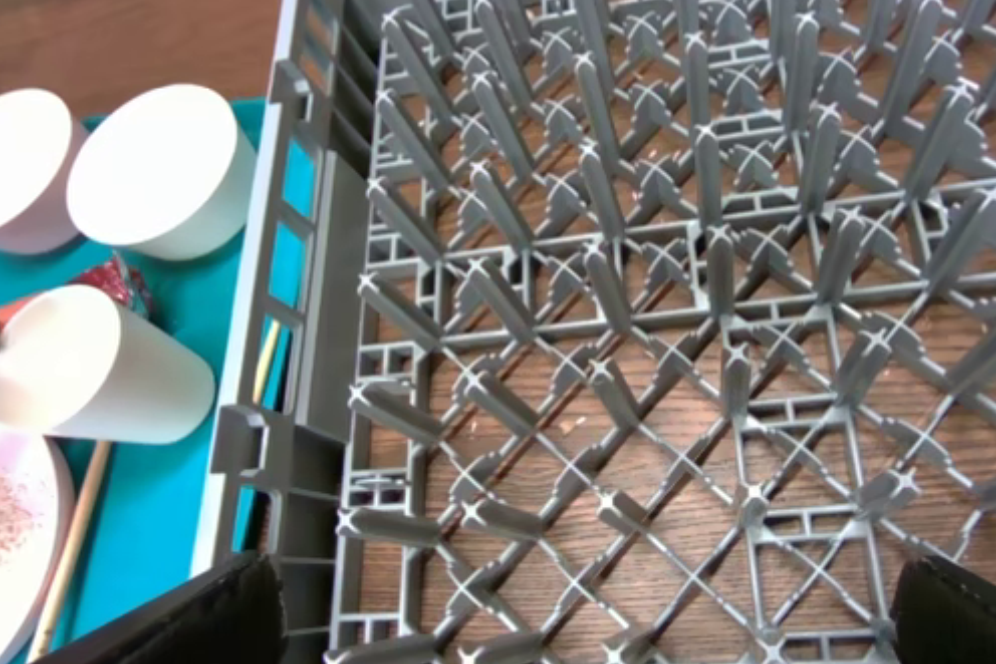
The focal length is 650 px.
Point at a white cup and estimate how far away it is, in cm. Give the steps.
Location: (93, 376)
Edges: (90, 438), (110, 299)
Size in pixels = sqrt((110 - 90)**2 + (438 - 299)**2) = 140 px
Actual size ~ 7.2 cm
Depth = focal length * actual size / size in pixels = 650 * 7.2 / 140 = 33.4 cm
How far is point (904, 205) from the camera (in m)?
0.343
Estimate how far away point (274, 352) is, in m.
0.377
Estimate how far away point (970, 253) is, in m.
0.285
